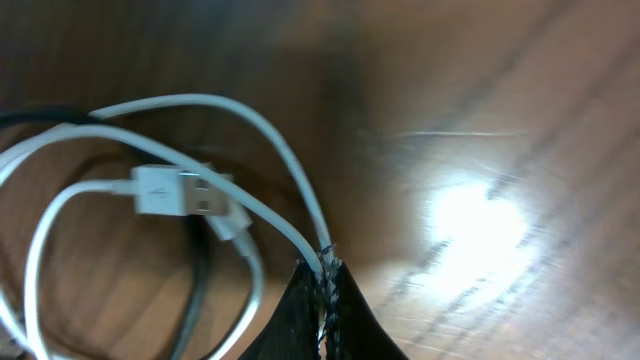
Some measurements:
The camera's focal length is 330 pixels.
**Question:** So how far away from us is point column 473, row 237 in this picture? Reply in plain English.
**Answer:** The camera is 9.9 centimeters from point column 473, row 237.

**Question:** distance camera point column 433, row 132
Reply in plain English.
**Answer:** 9.1 centimeters or so.

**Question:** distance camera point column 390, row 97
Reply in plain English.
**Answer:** Depth: 9.0 centimeters.

